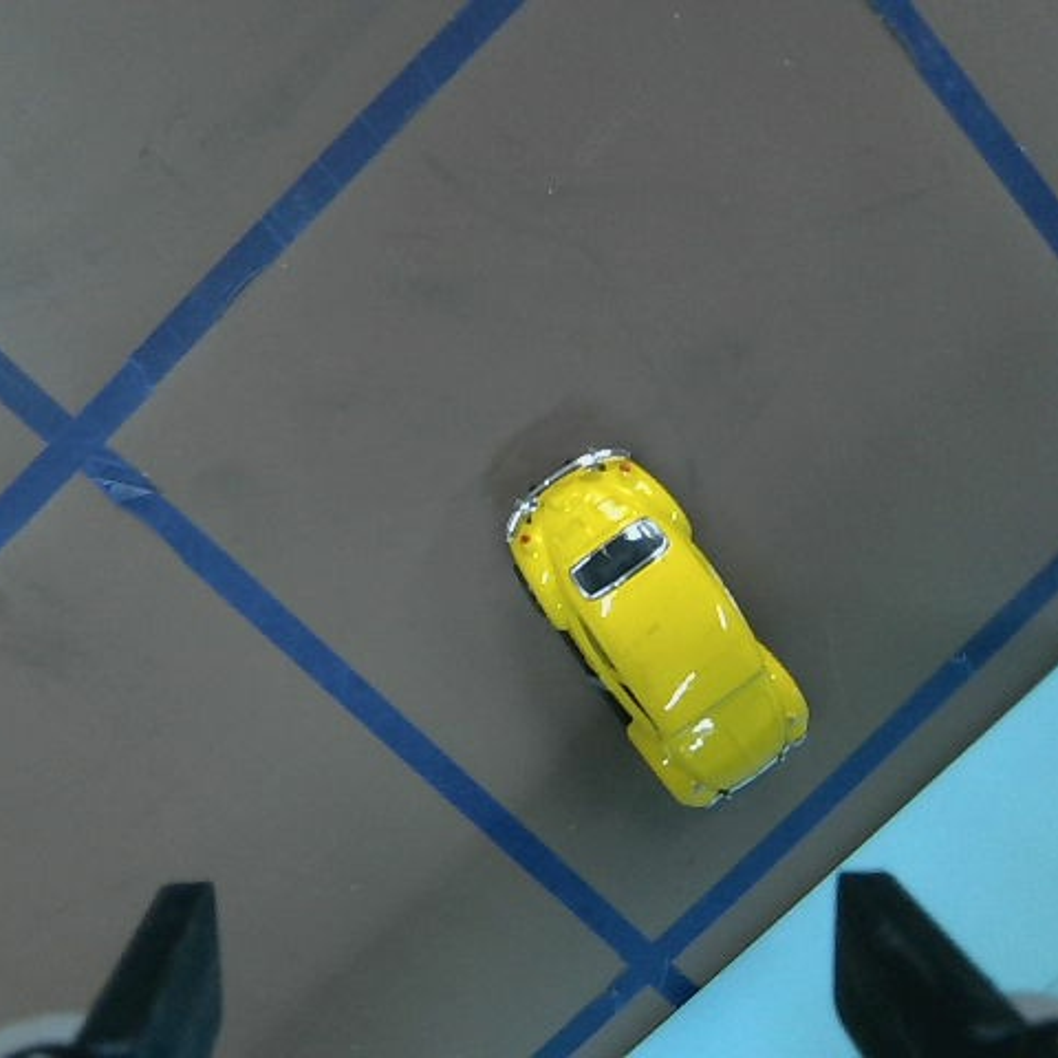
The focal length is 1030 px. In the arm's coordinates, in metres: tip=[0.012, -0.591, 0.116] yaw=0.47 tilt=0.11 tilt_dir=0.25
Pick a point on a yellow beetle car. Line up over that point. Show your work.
Yellow beetle car: pixel (611, 567)
Spot straight below the gripper: (434, 662)
Error right in the image ≈ 0.043 m
Error up in the image ≈ 0.032 m
Image right, in the arm's axes = (cos(yaw), sin(yaw)) = (cos(0.47), sin(0.47)) = (0.892, 0.453)
Image up, in the arm's axes = (-sin(yaw), cos(yaw)) = (-0.453, 0.892)
Move = error right * image right + error up * image up = 0.043 * (0.892, 0.453) + 0.032 * (-0.453, 0.892) = (0.024, 0.048) m
Goal = tip + move = (0.012, -0.591) + (0.024, 0.048) = (0.036, -0.543) m
Length of the move = sqrt(0.024^2 + 0.048^2) = 0.054 m
Lined up already (within 0.02 m)? 0.054 >= 0.02, so no
